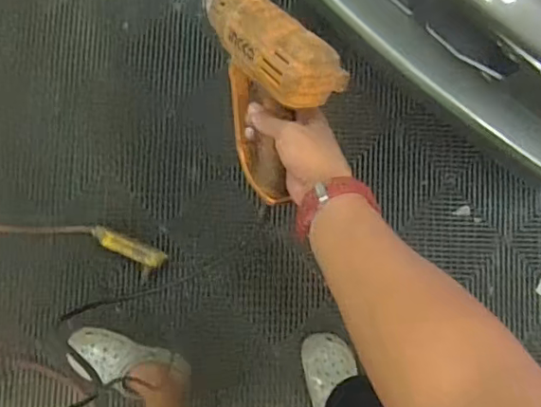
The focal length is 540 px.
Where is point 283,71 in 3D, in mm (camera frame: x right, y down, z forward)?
(12, -124, 506)

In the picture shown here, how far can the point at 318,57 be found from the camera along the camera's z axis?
504mm

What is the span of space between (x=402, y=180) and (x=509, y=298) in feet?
1.303

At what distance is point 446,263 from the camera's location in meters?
1.428

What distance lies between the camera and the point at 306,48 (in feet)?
1.650

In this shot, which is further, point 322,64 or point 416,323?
point 322,64

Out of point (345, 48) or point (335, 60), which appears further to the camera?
point (345, 48)

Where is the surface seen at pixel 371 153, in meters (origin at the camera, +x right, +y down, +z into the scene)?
(0.257, -0.129, 1.388)

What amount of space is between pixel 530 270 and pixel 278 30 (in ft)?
3.723

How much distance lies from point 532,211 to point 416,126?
0.353 metres

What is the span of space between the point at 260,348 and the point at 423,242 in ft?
1.655

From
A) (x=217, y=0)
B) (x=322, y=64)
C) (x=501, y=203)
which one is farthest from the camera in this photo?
(x=501, y=203)

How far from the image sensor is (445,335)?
352mm

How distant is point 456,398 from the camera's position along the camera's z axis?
341 mm

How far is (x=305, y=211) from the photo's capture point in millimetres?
522

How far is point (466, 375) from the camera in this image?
33.9 cm

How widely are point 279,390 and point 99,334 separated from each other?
1.506ft

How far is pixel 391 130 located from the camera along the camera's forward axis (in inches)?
54.22

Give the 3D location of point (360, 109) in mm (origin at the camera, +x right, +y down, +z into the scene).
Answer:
(225, -236, 1360)

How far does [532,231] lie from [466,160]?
0.786 feet

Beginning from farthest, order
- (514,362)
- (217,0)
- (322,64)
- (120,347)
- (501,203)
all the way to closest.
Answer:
(501,203)
(120,347)
(217,0)
(322,64)
(514,362)

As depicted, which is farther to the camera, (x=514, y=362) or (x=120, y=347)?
(x=120, y=347)

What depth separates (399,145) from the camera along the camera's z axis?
4.547 ft
